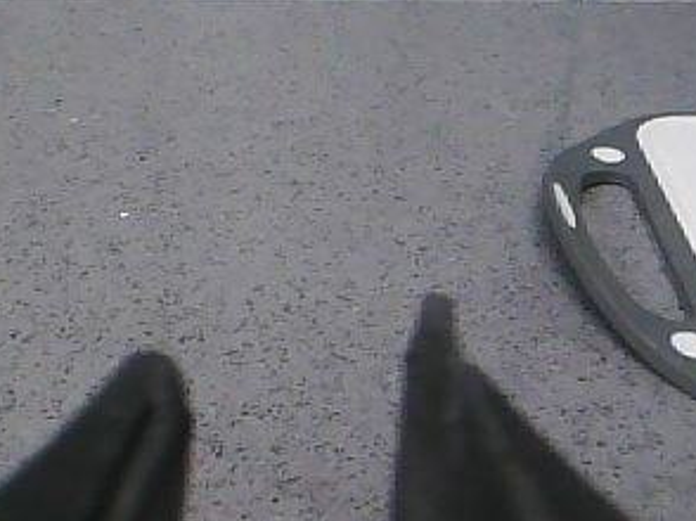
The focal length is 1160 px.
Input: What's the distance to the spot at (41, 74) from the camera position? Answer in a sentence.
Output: The distance from the camera to the spot at (41, 74) is 0.649 meters.
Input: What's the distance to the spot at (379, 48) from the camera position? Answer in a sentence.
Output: The distance from the camera to the spot at (379, 48) is 0.691 meters.
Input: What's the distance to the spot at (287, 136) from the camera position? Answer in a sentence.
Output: The distance from the camera to the spot at (287, 136) is 0.591 meters.
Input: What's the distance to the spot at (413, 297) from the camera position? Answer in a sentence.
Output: The distance from the camera to the spot at (413, 297) is 0.473 meters.
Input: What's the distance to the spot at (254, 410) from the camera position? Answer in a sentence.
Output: The distance from the camera to the spot at (254, 410) is 0.414 meters.
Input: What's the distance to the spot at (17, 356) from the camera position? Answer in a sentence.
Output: The distance from the camera to the spot at (17, 356) is 0.436 meters.
